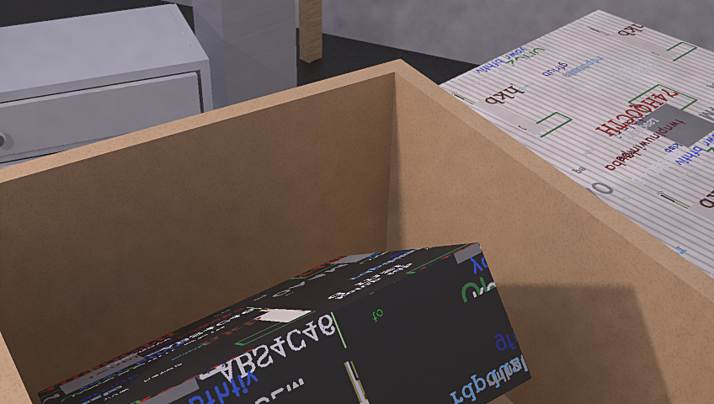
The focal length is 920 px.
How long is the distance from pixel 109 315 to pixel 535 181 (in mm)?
266

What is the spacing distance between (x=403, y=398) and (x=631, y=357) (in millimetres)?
142

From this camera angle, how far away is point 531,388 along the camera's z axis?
0.553 meters

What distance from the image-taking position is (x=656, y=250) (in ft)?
1.432

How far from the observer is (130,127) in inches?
63.77

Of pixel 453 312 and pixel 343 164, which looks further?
pixel 343 164

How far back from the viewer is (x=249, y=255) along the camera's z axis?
0.592 metres

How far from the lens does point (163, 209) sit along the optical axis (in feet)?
1.759

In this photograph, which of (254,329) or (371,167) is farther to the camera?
(371,167)

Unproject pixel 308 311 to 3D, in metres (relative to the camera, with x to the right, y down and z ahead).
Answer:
(-0.021, 0.049, 0.405)

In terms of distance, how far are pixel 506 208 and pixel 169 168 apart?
0.193 meters

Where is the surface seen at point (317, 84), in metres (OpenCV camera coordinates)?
(-0.024, -0.072, 0.563)

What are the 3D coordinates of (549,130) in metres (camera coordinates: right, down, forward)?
(0.179, -0.066, 0.854)

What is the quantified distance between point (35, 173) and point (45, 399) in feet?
0.381

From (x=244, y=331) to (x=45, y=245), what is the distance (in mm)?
150

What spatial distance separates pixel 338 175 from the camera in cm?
59.9

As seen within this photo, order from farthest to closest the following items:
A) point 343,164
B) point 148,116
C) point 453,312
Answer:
point 148,116, point 343,164, point 453,312

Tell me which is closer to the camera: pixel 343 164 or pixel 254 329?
pixel 254 329

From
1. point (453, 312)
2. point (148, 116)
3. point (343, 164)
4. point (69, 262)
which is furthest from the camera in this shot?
point (148, 116)

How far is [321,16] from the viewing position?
282.8 cm

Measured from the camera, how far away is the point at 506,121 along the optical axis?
34.10 inches

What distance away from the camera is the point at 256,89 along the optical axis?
2012 mm

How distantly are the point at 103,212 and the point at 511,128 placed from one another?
45.2cm
